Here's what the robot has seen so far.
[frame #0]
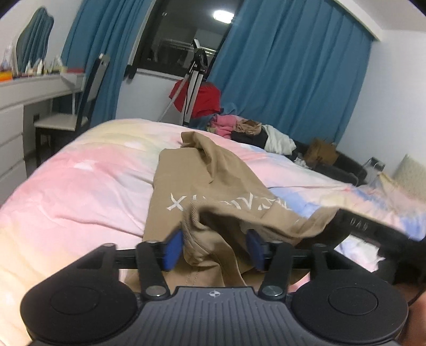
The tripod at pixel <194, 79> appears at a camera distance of 1.128 m.
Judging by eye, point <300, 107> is 1.733 m from the camera.
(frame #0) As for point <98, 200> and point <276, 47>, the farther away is point <276, 47>.
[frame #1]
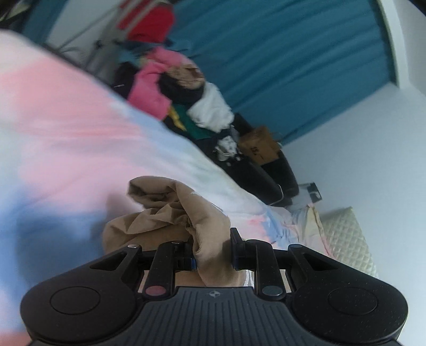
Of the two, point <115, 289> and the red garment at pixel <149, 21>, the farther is the red garment at pixel <149, 21>.
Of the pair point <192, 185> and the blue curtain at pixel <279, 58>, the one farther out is the blue curtain at pixel <279, 58>.
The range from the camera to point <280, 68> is 1.274 m.
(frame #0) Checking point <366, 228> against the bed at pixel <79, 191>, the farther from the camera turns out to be the bed at pixel <79, 191>.
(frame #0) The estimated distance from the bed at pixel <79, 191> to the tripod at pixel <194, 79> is 1.083 m.
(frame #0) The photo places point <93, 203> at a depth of 0.284 m.
